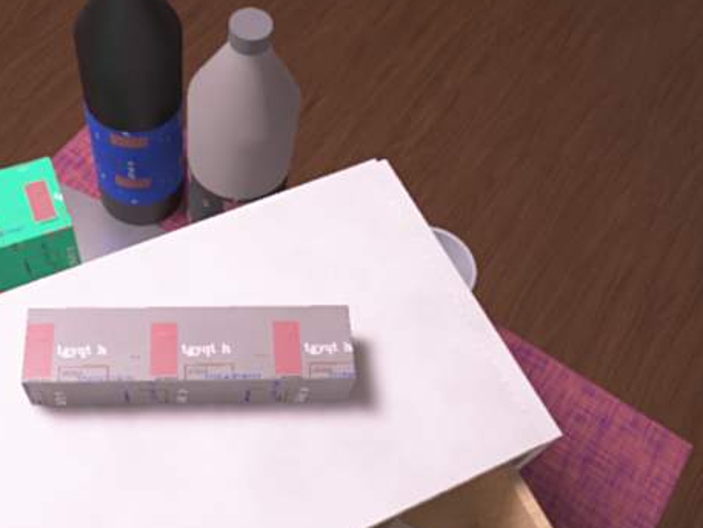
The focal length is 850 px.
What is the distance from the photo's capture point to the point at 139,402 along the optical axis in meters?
0.501

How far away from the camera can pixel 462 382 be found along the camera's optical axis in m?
0.547

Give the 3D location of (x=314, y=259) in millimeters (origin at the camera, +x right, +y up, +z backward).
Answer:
(-25, 3, -572)

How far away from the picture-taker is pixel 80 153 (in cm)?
88.1

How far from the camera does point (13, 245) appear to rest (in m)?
0.596

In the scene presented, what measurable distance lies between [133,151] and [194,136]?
10.6 centimetres

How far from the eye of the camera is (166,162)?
0.775 m

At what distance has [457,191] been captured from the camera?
2.105 meters

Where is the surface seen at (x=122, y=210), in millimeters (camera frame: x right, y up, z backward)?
(-227, 54, -826)

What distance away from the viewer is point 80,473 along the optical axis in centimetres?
47.8

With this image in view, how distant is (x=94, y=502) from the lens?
18.59 inches

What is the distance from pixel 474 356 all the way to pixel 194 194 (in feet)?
0.977

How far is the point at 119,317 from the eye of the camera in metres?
0.487

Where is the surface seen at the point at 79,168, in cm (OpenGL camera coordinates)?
(-28.6, 10.1, -87.1)
